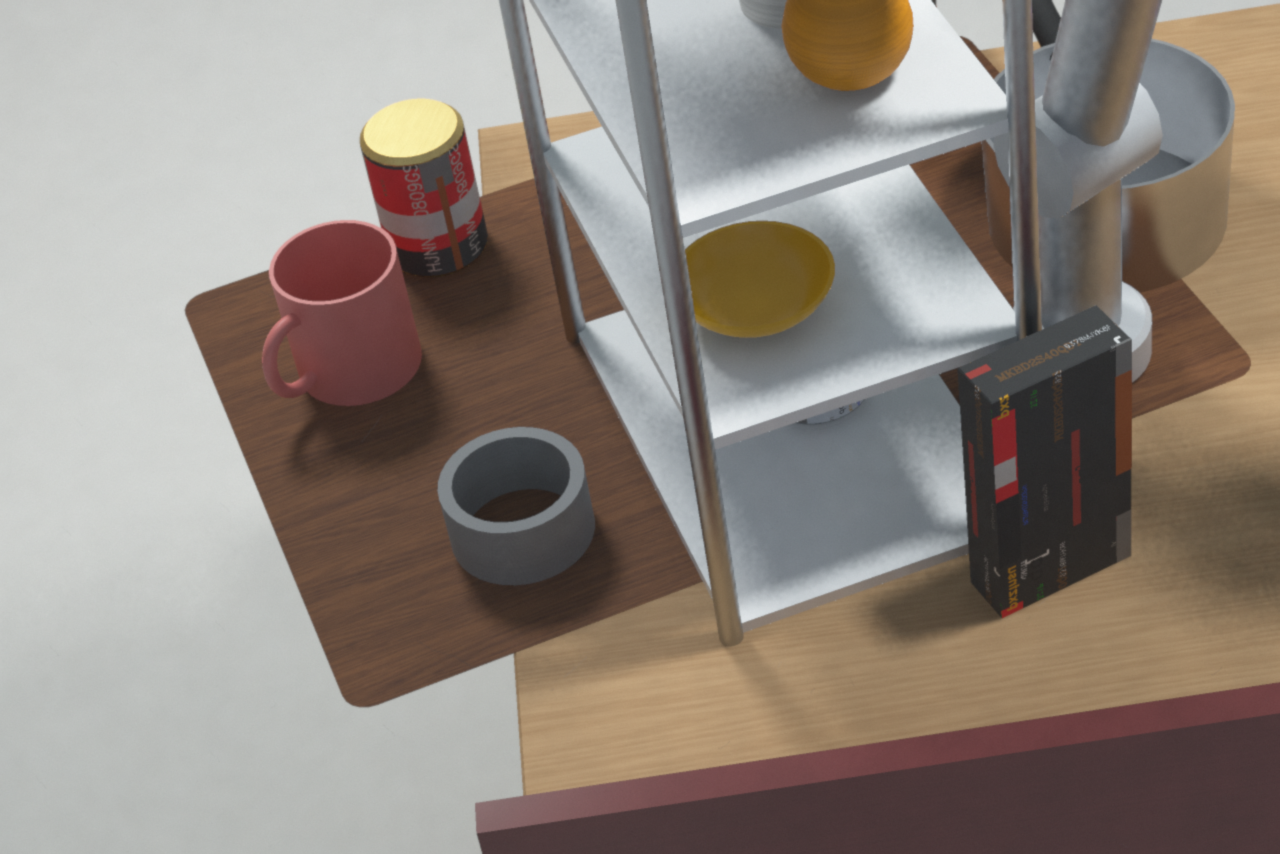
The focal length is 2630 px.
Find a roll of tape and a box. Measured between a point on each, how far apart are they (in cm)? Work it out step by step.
Roll of tape: pixel (527, 538), depth ≈ 163.4 cm
Box: pixel (1048, 459), depth ≈ 151.8 cm
Difference in the image plane ≈ 31.0 cm
Depth difference = 163.4 - 151.8 = 11.6 cm
Total distance = √(difference in the image plane² + depth difference²) = √(31.0² + 11.6²) = 33.1 cm
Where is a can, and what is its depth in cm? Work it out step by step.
Pixel: (425, 186)
Opposite edges: (404, 100), (443, 275)
Size in pixels = √((443 - 404)² + (275 - 100)²) = 179 px
Real size ≈ 12.7 cm
Distance = focal length · real size / size in pixels = 2630 · 12.7 / 179 = 186.6 cm
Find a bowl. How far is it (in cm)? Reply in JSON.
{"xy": [757, 277], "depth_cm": 158.2}
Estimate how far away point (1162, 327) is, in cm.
175.5
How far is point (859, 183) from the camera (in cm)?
164.0
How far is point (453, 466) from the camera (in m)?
1.68
